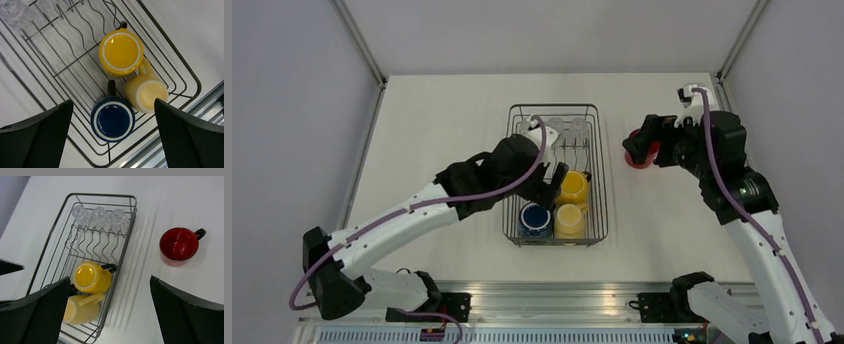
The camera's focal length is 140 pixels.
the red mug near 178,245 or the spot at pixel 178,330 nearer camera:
spot at pixel 178,330
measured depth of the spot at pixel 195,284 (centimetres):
37.3
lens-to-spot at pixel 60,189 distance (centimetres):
65.6
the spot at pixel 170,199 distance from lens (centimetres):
46.5
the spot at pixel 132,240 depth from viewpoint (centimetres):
46.6
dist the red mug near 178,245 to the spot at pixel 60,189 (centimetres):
59.3
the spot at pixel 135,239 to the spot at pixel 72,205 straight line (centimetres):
33.5
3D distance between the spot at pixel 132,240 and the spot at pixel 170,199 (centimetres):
19.1
